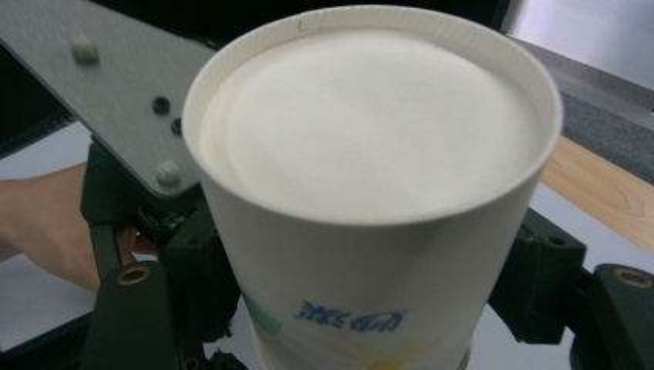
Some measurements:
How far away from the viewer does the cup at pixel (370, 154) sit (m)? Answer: 0.052 metres
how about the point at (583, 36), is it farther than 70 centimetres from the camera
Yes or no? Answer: Yes
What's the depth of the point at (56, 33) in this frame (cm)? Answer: 8.2 centimetres
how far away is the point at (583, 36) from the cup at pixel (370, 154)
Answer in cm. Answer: 189.2 centimetres
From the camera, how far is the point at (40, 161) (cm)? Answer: 38.1 centimetres
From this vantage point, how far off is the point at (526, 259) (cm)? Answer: 7.0 centimetres
